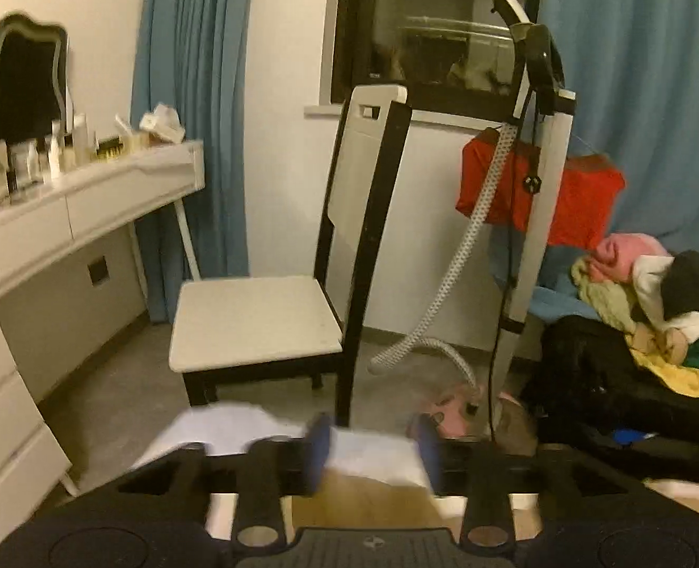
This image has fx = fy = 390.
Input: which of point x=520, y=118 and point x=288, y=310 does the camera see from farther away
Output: point x=288, y=310
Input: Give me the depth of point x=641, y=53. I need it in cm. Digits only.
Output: 73.7
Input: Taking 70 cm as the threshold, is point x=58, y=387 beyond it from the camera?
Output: yes
